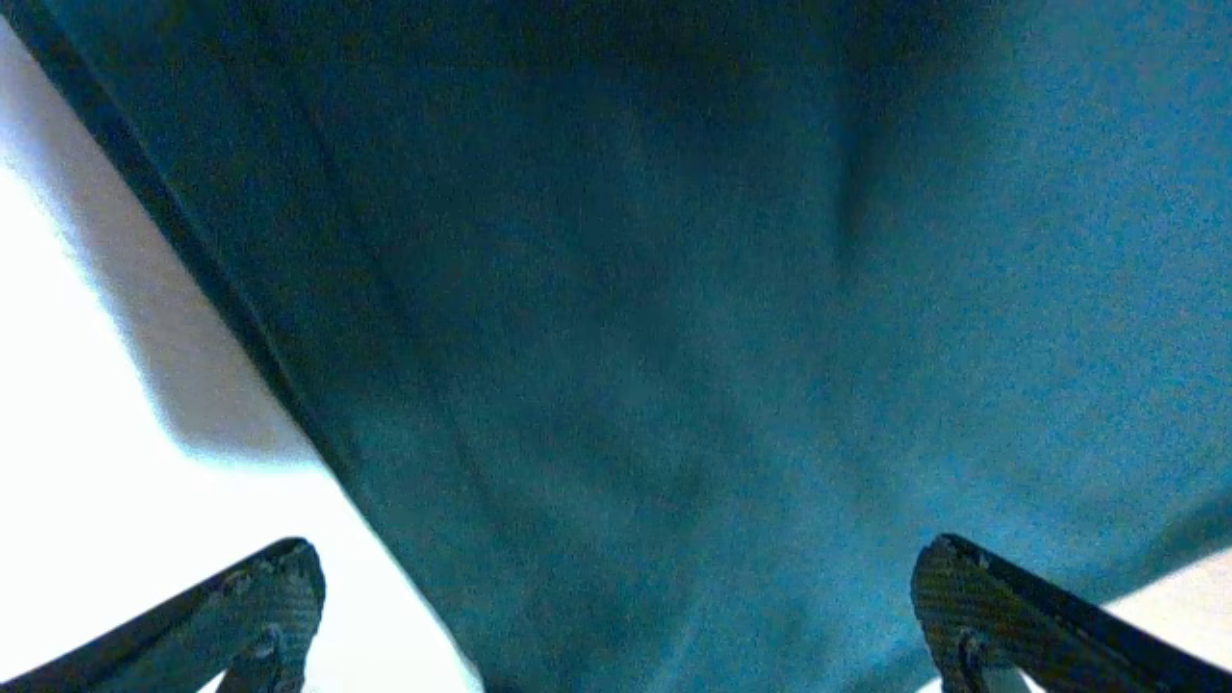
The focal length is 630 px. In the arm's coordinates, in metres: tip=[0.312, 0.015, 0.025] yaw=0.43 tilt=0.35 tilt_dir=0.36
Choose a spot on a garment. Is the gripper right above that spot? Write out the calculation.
Garment: at (717, 289)
Spot straight below the gripper: (553, 432)
Gap right in the picture ≈ 0.034 m
Gap up in the picture ≈ 0.028 m
Picture right, in the arm's axes = (cos(yaw), sin(yaw)) = (cos(0.43), sin(0.43)) = (0.909, 0.417)
Picture up, in the arm's axes = (-sin(yaw), cos(yaw)) = (-0.417, 0.909)
Move = gap right · picture right + gap up · picture up = 0.034 · (0.909, 0.417) + 0.028 · (-0.417, 0.909) = (0.019, 0.040) m
Goal = tip + move = (0.312, 0.015) + (0.019, 0.040) = (0.331, 0.055) m
Length of the move = √(0.019² + 0.040²) = 0.044 m
Lined up (within 0.02 m)? 0.044 ≥ 0.02, so no
